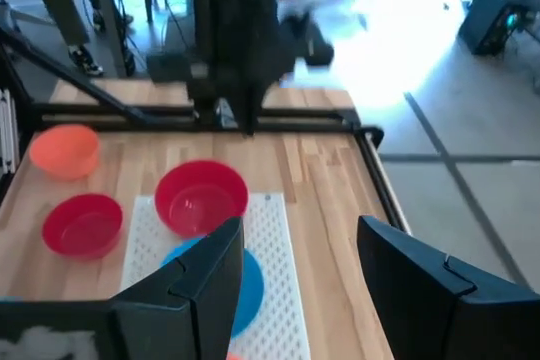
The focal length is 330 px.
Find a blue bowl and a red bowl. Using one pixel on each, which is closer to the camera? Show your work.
Blue bowl: pixel (251, 293), depth ≈ 37.1 cm
Red bowl: pixel (202, 190), depth ≈ 46.8 cm
Compare the depths: 37.1 < 46.8
Closer to the camera: blue bowl
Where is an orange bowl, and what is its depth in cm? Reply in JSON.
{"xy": [64, 149], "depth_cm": 64.7}
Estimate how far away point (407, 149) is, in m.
2.104
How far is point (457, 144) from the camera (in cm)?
221.1
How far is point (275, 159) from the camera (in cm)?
73.3
